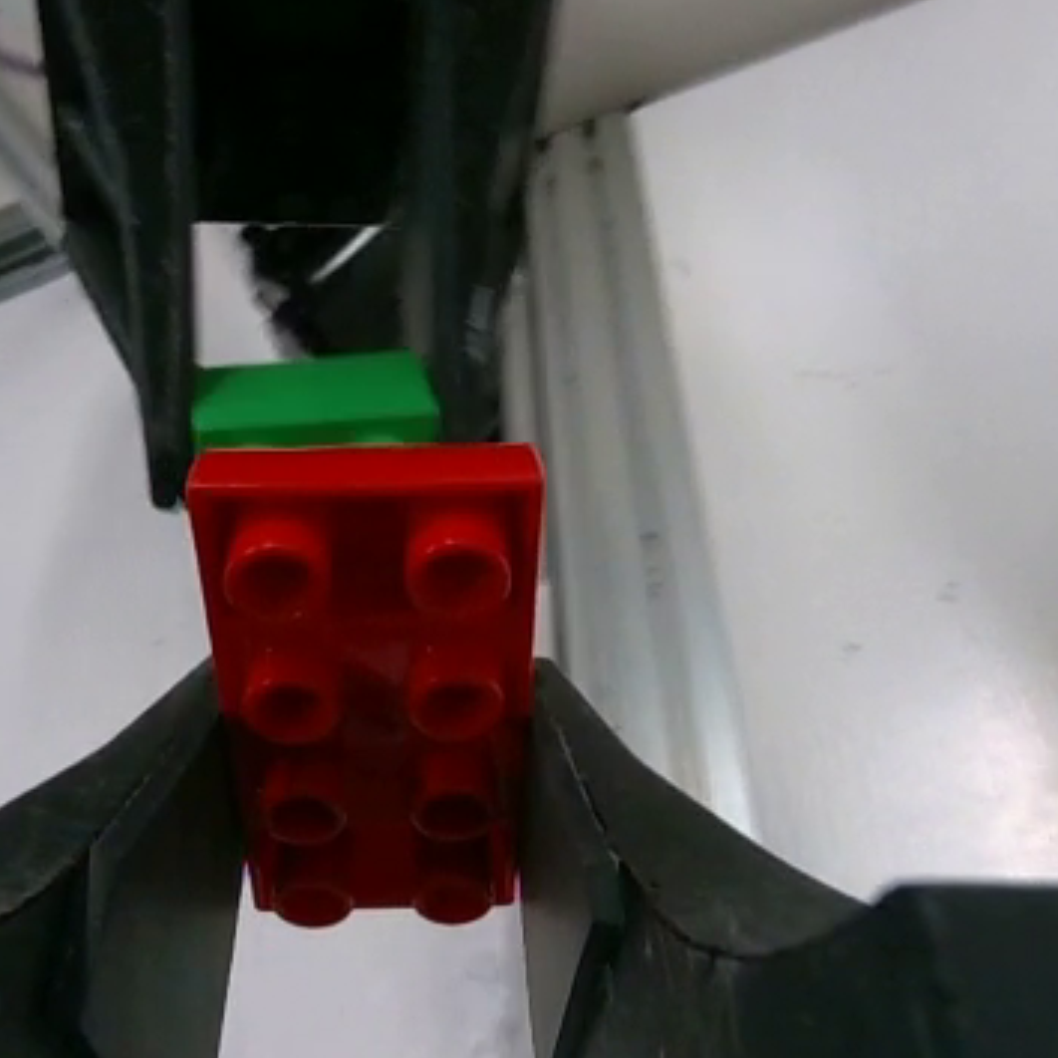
Would you say the green block at (x=354, y=396) or the red block at (x=366, y=575) is farther from the camera? Use a full sentence. In terms of distance to the camera, between the green block at (x=354, y=396) and the red block at (x=366, y=575) the larger belongs to the green block.
Is the breadth of the red block at (x=366, y=575) smaller than 1.3 centimeters? no
I'm wondering how far the red block at (x=366, y=575) is from the green block at (x=354, y=396). Use a full sentence. The green block at (x=354, y=396) and the red block at (x=366, y=575) are 5 centimeters apart.
